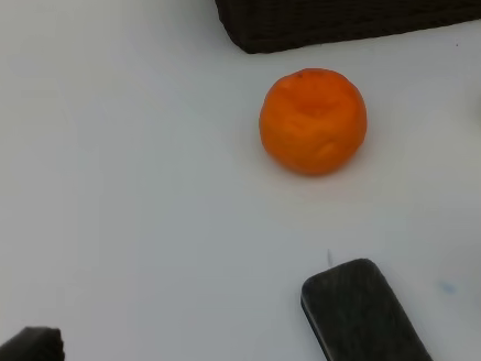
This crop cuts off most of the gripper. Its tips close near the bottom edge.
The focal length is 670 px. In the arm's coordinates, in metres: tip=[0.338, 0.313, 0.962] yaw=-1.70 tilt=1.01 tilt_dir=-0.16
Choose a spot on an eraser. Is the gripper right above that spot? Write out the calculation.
Eraser: pixel (378, 349)
Spot straight below the gripper: below the image
Offset right in the image ~ 0.070 m
Offset up in the image ~ 0.098 m
Image right, in the arm's axes = (cos(yaw), sin(yaw)) = (cos(-1.70), sin(-1.70)) = (-0.129, -0.992)
Image up, in the arm's axes = (-sin(yaw), cos(yaw)) = (0.992, -0.129)
Move = offset right * image right + offset up * image up = 0.070 * (-0.129, -0.992) + 0.098 * (0.992, -0.129) = (0.088, -0.082) m
Goal = tip + move = (0.338, 0.313) + (0.088, -0.082) = (0.426, 0.231) m
Length of the move = sqrt(0.088**2 + (-0.082)**2) = 0.120 m
Lined up (within 0.02 m)? 0.120 >= 0.02, so no
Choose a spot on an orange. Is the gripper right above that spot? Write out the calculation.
Orange: pixel (313, 122)
Spot straight below the gripper: below the image
Offset right in the image ~ 0.035 m
Offset up in the image ~ 0.246 m
Image right, in the arm's axes = (cos(yaw), sin(yaw)) = (cos(-1.70), sin(-1.70)) = (-0.129, -0.992)
Image up, in the arm's axes = (-sin(yaw), cos(yaw)) = (0.992, -0.129)
Move = offset right * image right + offset up * image up = 0.035 * (-0.129, -0.992) + 0.246 * (0.992, -0.129) = (0.240, -0.066) m
Goal = tip + move = (0.338, 0.313) + (0.240, -0.066) = (0.578, 0.247) m
Length of the move = sqrt(0.240**2 + (-0.066)**2) = 0.249 m
Lined up (within 0.02 m)? 0.249 >= 0.02, so no
